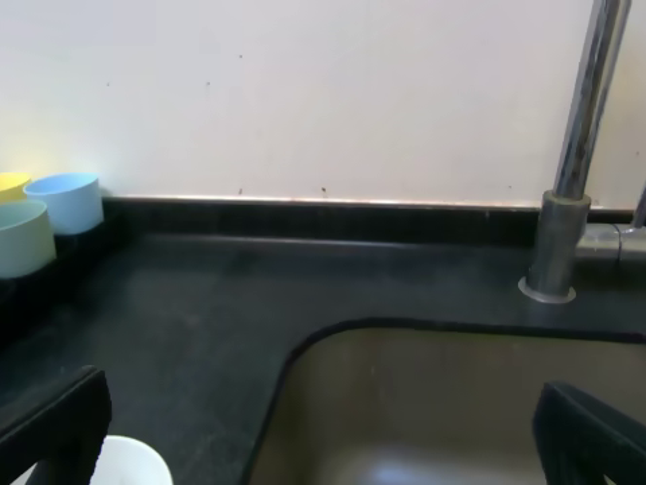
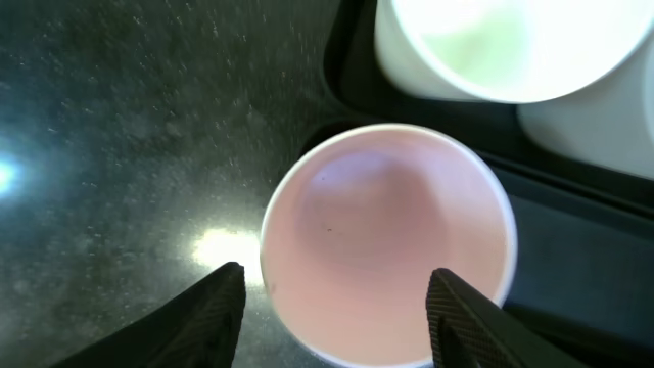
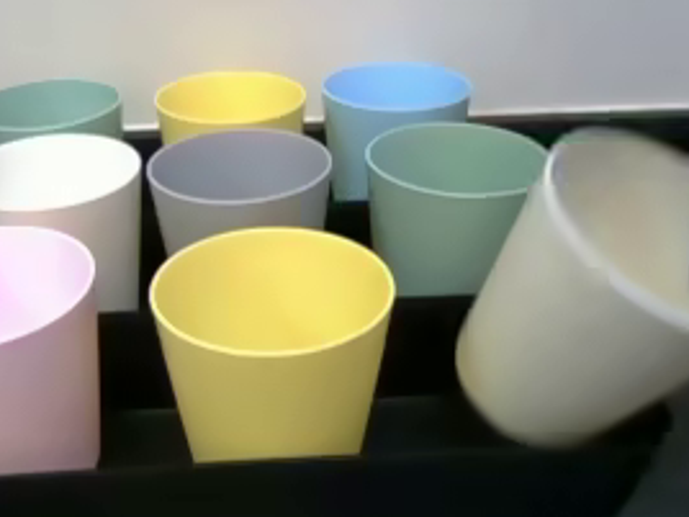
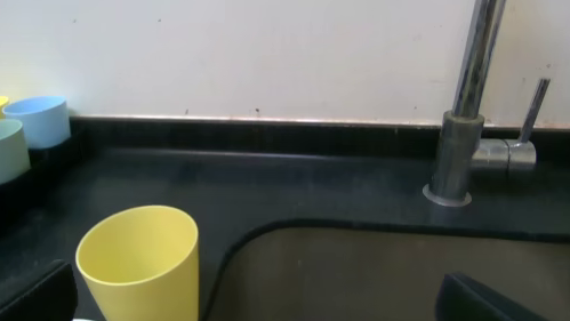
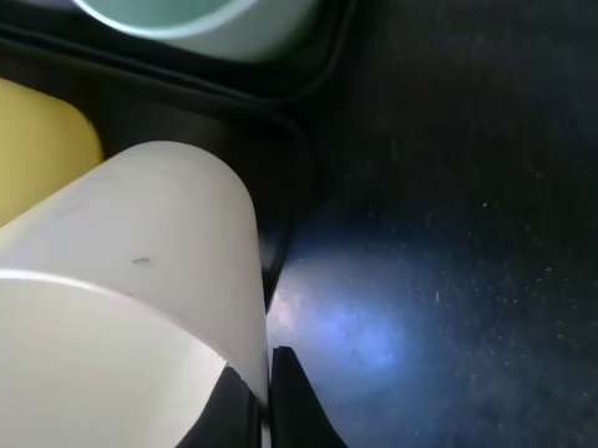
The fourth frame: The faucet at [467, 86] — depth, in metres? 0.387 m
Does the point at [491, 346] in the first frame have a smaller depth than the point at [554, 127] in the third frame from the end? yes
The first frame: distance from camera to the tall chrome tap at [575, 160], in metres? 0.372 m
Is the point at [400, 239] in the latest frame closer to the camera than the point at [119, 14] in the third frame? yes
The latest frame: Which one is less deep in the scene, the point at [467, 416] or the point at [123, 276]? the point at [123, 276]
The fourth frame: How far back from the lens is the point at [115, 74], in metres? 0.498 m
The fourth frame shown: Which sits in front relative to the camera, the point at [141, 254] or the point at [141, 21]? the point at [141, 254]
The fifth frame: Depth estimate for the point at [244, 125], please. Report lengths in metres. 0.170 m
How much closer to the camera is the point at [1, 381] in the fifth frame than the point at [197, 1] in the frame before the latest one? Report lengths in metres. 0.360 m
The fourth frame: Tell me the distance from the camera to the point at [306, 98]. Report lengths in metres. 0.493 m
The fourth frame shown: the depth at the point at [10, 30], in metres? 0.482 m
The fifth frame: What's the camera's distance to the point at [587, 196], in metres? 0.158 m
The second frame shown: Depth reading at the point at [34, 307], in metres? 0.184 m
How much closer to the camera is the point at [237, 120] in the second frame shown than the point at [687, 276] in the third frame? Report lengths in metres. 0.083 m
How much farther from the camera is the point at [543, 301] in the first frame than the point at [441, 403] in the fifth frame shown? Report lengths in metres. 0.212 m
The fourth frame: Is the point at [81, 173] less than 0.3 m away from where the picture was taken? no
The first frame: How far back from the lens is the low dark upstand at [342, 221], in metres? 0.504 m
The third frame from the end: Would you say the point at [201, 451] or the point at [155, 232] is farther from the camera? the point at [155, 232]
